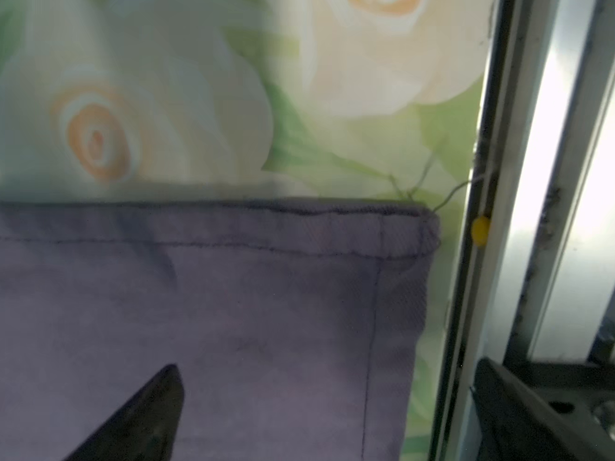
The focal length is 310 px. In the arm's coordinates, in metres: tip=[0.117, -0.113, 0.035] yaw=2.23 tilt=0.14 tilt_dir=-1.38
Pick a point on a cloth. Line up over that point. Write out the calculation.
Cloth: pixel (34, 308)
Going straight down, the gripper lands at: (326, 310)
Error right in the picture ≈ -0.122 m
Error up in the picture ≈ -0.008 m
Picture right, in the arm's axes = (cos(yaw), sin(yaw)) = (cos(2.23), sin(2.23)) = (-0.612, 0.790)
Picture up, in the arm's axes = (-sin(yaw), cos(yaw)) = (-0.790, -0.612)
Move = error right × picture right + error up × picture up = -0.122 × (-0.612, 0.790) + (-0.008) × (-0.790, -0.612) = (0.081, -0.091) m
Target = tip + move = (0.117, -0.113) + (0.081, -0.091) = (0.198, -0.204) m
Length of the move = √(0.081² + (-0.091)²) = 0.122 m
Lined up before the move (within 0.02 m)? 0.122 ≥ 0.02, so no
